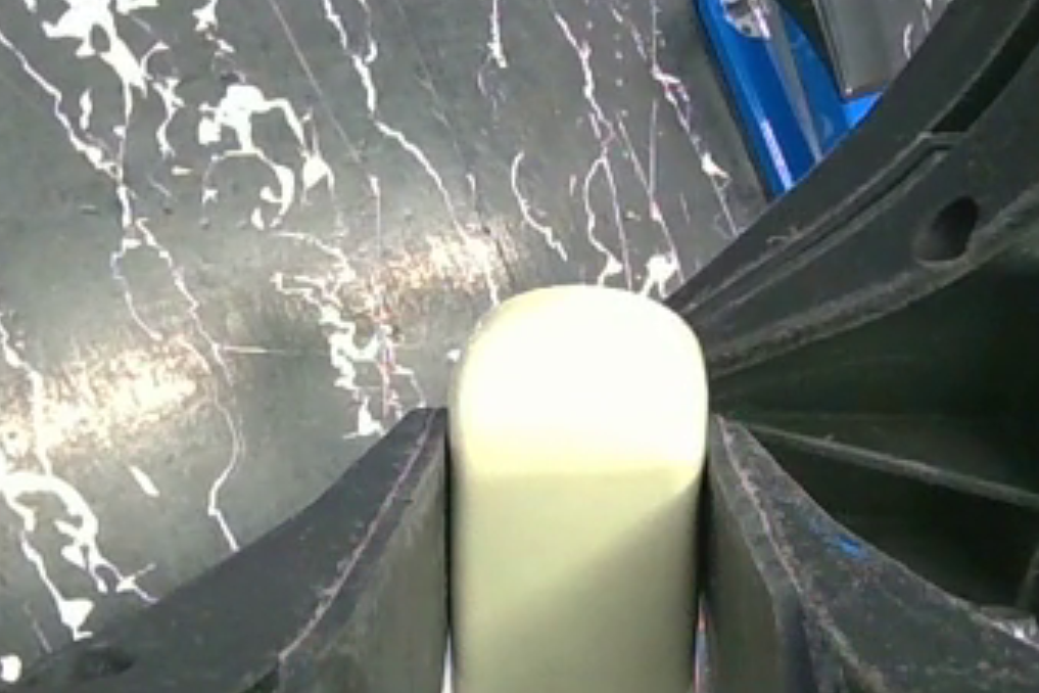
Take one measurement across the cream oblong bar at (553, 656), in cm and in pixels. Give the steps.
True size: about 2.6 cm
Edges: (455, 656), (691, 656)
Size in the image = 691 - 455 = 236 px
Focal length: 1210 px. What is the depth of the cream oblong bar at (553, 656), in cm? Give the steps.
Distance from the camera = focal length * true size / size in the image = 1210 * 2.6 / 236 = 13.3 cm
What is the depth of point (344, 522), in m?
0.104
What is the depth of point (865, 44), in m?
0.416
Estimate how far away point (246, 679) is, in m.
0.068
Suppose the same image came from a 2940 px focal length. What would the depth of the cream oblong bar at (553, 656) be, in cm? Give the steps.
Distance from the camera = focal length * true size / size in the image = 2940 * 2.6 / 236 = 32.4 cm
